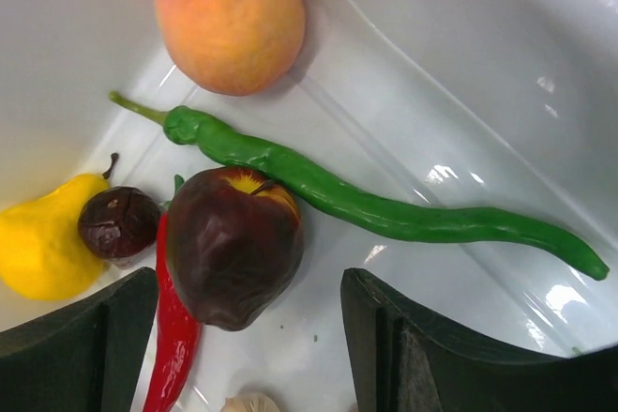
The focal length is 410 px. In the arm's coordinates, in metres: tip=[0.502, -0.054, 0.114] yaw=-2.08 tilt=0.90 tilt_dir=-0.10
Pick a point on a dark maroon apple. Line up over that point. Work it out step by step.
Dark maroon apple: at (233, 235)
Spot straight below the gripper: (325, 248)
Offset right in the image ~ -0.024 m
Offset up in the image ~ 0.012 m
Image right, in the arm's axes = (cos(yaw), sin(yaw)) = (cos(-2.08), sin(-2.08)) = (-0.487, -0.873)
Image up, in the arm's axes = (-sin(yaw), cos(yaw)) = (0.873, -0.487)
Move = offset right * image right + offset up * image up = -0.024 * (-0.487, -0.873) + 0.012 * (0.873, -0.487) = (0.022, 0.015) m
New position = tip + move = (0.502, -0.054) + (0.022, 0.015) = (0.524, -0.039) m
Length of the move = sqrt(0.022**2 + 0.015**2) = 0.027 m
Lined up before moving (within 0.02 m)? 0.027 >= 0.02, so no
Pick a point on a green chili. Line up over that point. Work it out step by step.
Green chili: at (378, 209)
Spot straight below the gripper: (325, 248)
Offset right in the image ~ 0.032 m
Offset up in the image ~ 0.023 m
Image right, in the arm's axes = (cos(yaw), sin(yaw)) = (cos(-2.08), sin(-2.08)) = (-0.487, -0.873)
Image up, in the arm's axes = (-sin(yaw), cos(yaw)) = (0.873, -0.487)
Move = offset right * image right + offset up * image up = 0.032 * (-0.487, -0.873) + 0.023 * (0.873, -0.487) = (0.004, -0.039) m
New position = tip + move = (0.502, -0.054) + (0.004, -0.039) = (0.506, -0.093) m
Length of the move = sqrt(0.004**2 + (-0.039)**2) = 0.039 m
Lined up before moving (within 0.02 m)? 0.039 >= 0.02, so no
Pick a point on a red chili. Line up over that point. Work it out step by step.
Red chili: at (173, 351)
Spot straight below the gripper: (325, 248)
Offset right in the image ~ -0.094 m
Offset up in the image ~ -0.068 m
Image right, in the arm's axes = (cos(yaw), sin(yaw)) = (cos(-2.08), sin(-2.08)) = (-0.487, -0.873)
Image up, in the arm's axes = (-sin(yaw), cos(yaw)) = (0.873, -0.487)
Move = offset right * image right + offset up * image up = -0.094 * (-0.487, -0.873) + (-0.068) * (0.873, -0.487) = (-0.014, 0.115) m
New position = tip + move = (0.502, -0.054) + (-0.014, 0.115) = (0.488, 0.061) m
Length of the move = sqrt((-0.014)**2 + 0.115**2) = 0.116 m
Lined up before moving (within 0.02 m)? 0.116 >= 0.02, so no
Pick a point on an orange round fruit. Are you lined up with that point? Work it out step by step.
Orange round fruit: at (230, 38)
Spot straight below the gripper: (325, 248)
Offset right in the image ~ -0.027 m
Offset up in the image ~ 0.101 m
Image right, in the arm's axes = (cos(yaw), sin(yaw)) = (cos(-2.08), sin(-2.08)) = (-0.487, -0.873)
Image up, in the arm's axes = (-sin(yaw), cos(yaw)) = (0.873, -0.487)
Move = offset right * image right + offset up * image up = -0.027 * (-0.487, -0.873) + 0.101 * (0.873, -0.487) = (0.101, -0.026) m
New position = tip + move = (0.502, -0.054) + (0.101, -0.026) = (0.603, -0.080) m
Length of the move = sqrt(0.101**2 + (-0.026)**2) = 0.104 m
Lined up (within 0.02 m)? 0.104 >= 0.02, so no
